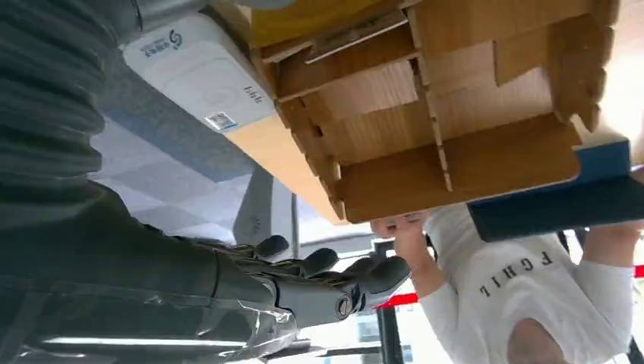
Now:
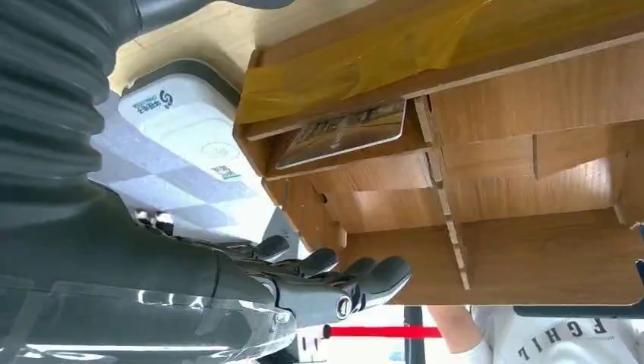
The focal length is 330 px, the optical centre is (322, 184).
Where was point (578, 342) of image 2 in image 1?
[530, 275]
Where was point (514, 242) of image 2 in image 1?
[482, 148]
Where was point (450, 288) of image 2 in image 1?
[435, 193]
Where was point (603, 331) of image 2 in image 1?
[549, 262]
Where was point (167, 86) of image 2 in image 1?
[177, 26]
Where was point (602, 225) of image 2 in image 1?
[547, 125]
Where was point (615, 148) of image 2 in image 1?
[551, 55]
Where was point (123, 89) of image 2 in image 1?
hidden
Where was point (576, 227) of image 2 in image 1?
[528, 129]
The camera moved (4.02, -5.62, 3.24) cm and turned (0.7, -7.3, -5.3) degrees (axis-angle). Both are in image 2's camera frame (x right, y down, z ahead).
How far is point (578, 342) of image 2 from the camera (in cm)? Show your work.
Same point in image 1: (530, 275)
Lens distortion: small
Corrected for the turn = (530, 275) rotated by (-0.7, 7.3, 5.3) degrees = (584, 311)
Disparity in y = 311 - 342 = -31 px
Pixels from centre = 311 - 184 = 127 px
Depth = (focal length · move down - pixels from centre · move ahead) / disparity = (330 · (-5.62) - 127 · 3.24) / (-31) = (-1854.6 - 411.48) / (-31) = -2266.08 / (-31) = 73.1 cm
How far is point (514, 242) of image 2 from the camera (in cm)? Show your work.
Same point in image 1: (482, 148)
Lens distortion: small
Corrected for the turn = (482, 148) rotated by (-0.7, 7.3, 5.3) degrees = (540, 168)
Disparity in y = 168 - 242 = -74 px
Pixels from centre = 168 - 184 = -16 px
Depth = (focal length · move down - pixels from centre · move ahead) / disparity = (330 · (-5.62) - (-16) · 3.24) / (-74) = (-1854.6 - (-51.84)) / (-74) = -1802.76 / (-74) = 24.4 cm
